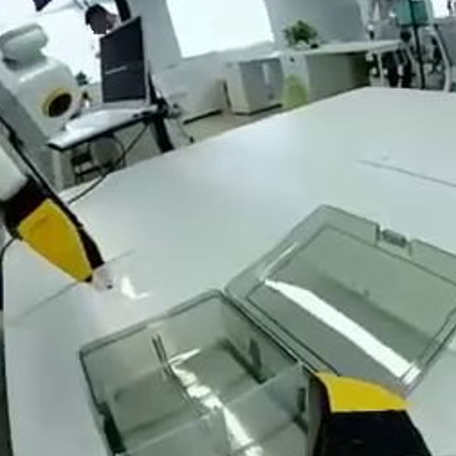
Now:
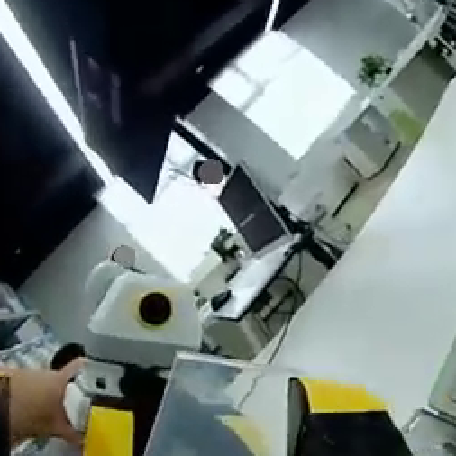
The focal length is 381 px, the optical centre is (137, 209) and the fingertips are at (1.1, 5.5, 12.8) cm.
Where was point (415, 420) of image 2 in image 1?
[209, 297]
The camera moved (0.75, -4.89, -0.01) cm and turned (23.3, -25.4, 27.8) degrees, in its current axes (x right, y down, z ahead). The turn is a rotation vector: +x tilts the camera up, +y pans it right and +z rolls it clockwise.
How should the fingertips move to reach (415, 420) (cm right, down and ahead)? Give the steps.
Same point in image 1: (209, 297)
Lens distortion: too large to triangulate
Depth ≈ 18.7 cm
Right of the camera ≈ 20.1 cm
Down from the camera ≈ 15.3 cm
From the fingertips = (right, down, depth) - fingertips = (20.1, 15.3, 18.7) - (1.1, 5.5, 12.8) = (19.0, 9.8, 5.9) cm
Between the fingers? no
